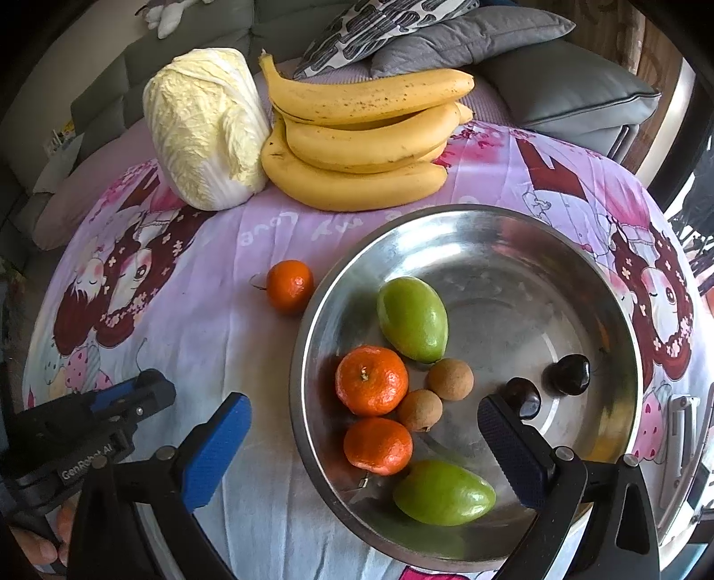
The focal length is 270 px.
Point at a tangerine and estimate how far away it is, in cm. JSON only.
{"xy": [370, 377], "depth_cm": 13.8}
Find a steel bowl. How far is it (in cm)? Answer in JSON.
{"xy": [526, 300], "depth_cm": 17.9}
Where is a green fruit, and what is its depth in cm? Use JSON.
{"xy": [437, 494], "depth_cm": 11.1}
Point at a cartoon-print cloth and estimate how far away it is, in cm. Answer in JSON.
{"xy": [150, 284], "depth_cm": 22.3}
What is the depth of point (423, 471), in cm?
12.2
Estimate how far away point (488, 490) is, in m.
0.11
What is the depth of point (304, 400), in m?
0.14
